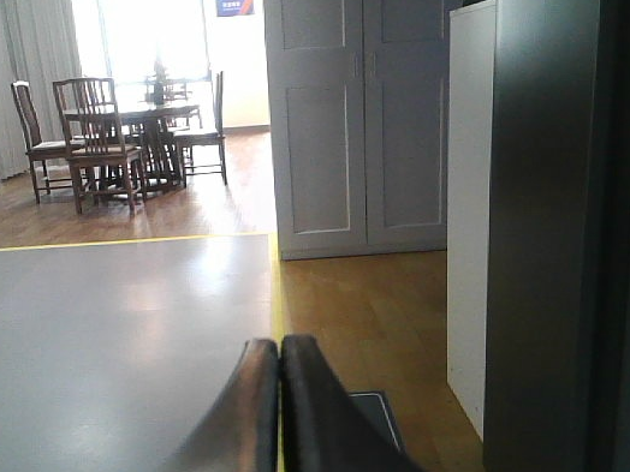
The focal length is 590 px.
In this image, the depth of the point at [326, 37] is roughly 273.7 centimetres.
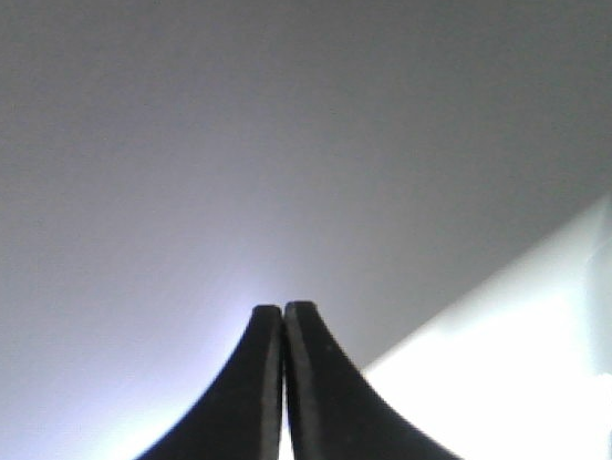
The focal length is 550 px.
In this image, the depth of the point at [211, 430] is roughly 7.8 centimetres.
